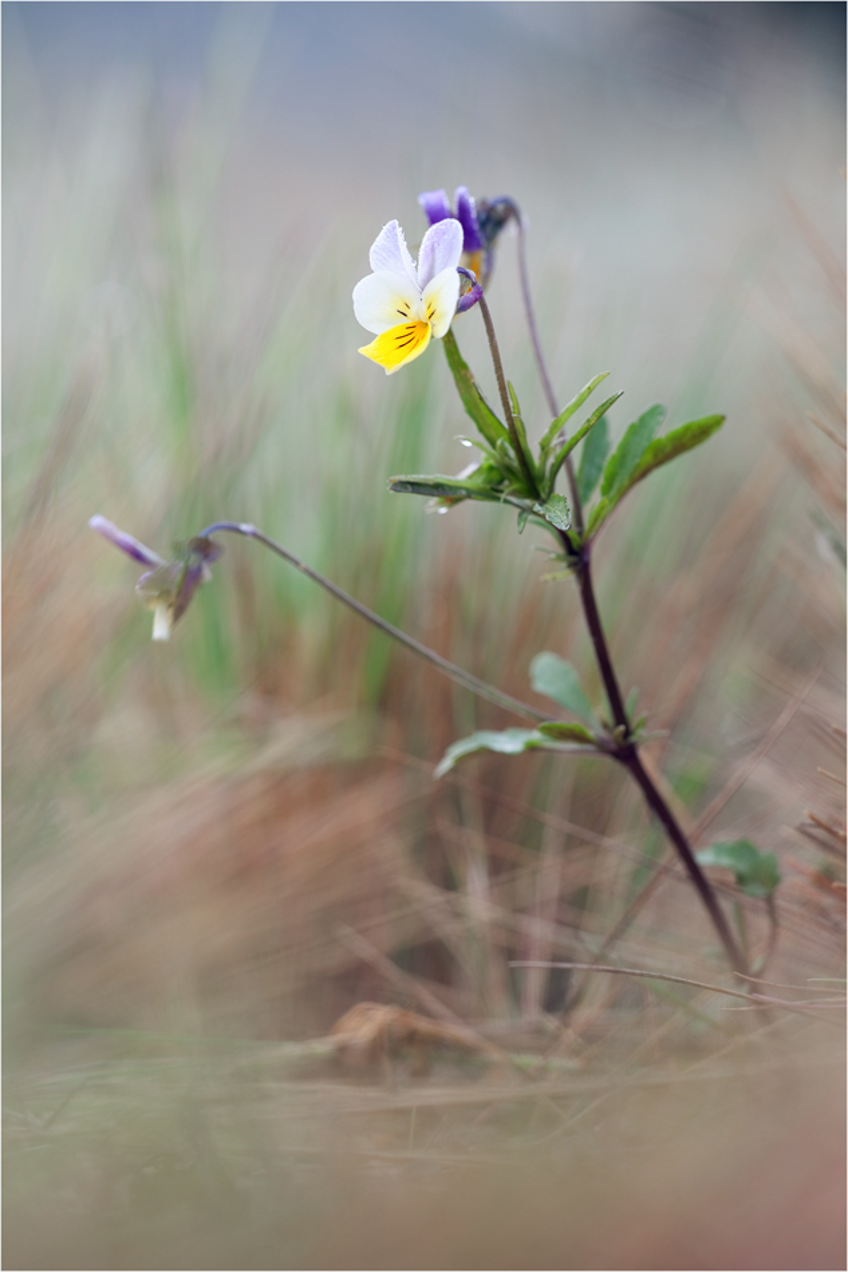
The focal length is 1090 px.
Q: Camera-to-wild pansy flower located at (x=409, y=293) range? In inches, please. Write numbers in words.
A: Five inches.
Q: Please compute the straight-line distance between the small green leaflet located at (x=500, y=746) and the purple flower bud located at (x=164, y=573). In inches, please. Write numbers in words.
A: Two inches.
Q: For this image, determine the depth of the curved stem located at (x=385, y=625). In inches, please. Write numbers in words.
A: Six inches.
